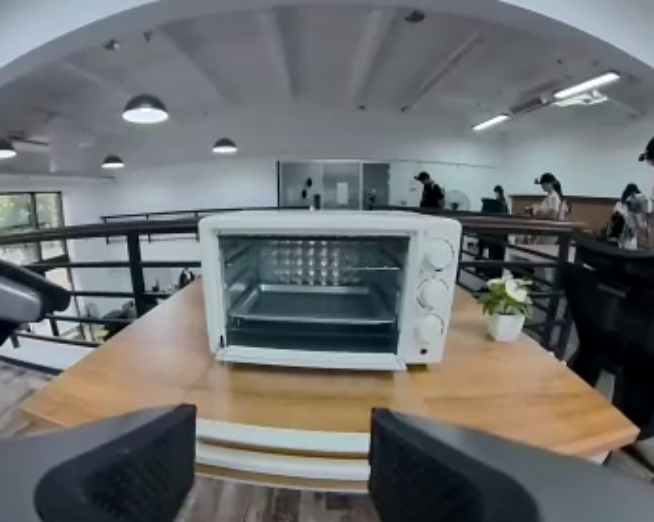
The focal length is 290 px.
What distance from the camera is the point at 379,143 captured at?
19.054 ft

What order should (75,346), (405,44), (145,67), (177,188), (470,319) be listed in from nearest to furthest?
(470,319) < (75,346) < (145,67) < (405,44) < (177,188)

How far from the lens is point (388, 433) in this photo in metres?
0.08

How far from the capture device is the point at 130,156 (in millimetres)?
4952

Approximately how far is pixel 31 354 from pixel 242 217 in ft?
7.65

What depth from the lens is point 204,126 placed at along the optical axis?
17.090 feet

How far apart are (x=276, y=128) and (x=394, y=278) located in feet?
19.02

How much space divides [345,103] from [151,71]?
3.73 meters

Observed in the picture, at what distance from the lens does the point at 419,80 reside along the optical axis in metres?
4.69

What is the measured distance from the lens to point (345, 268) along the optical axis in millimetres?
710

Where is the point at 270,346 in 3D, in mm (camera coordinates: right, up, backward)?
(-103, -161, -516)

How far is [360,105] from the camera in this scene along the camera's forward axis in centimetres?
562.0

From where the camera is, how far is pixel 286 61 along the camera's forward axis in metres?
4.06

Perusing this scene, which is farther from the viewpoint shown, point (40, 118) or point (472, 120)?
point (472, 120)

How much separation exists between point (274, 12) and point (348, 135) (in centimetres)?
306.1

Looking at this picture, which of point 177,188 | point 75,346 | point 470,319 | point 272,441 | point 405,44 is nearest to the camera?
point 272,441

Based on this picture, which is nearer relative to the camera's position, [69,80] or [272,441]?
[272,441]

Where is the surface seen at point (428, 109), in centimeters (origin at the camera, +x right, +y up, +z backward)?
(222.2, 322.8, -568.3)

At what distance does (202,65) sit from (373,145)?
3.60 metres

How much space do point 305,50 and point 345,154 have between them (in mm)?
2330

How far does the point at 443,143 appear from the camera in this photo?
5.79 meters

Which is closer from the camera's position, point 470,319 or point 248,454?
point 248,454

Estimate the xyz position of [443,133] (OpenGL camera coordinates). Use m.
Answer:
(2.529, 2.699, -5.751)
